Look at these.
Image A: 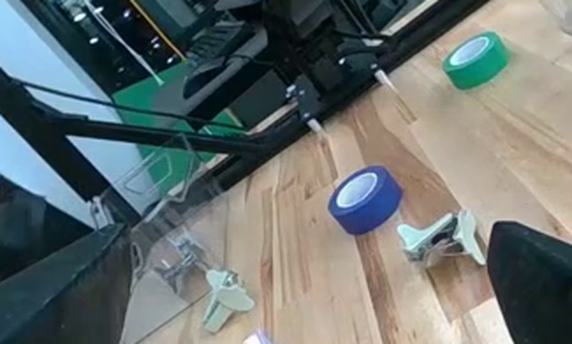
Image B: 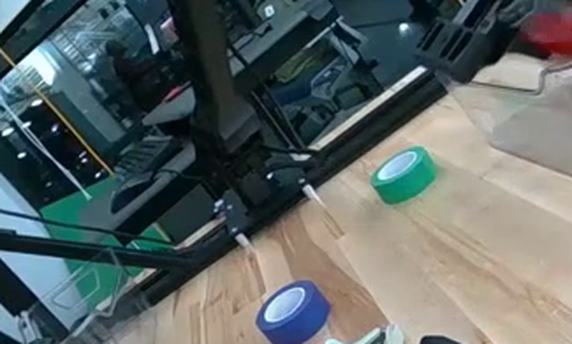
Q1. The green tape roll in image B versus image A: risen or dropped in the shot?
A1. dropped

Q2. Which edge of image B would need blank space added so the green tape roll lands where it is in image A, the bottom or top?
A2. bottom

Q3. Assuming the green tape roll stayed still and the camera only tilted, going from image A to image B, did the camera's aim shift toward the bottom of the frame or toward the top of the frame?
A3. toward the top of the frame

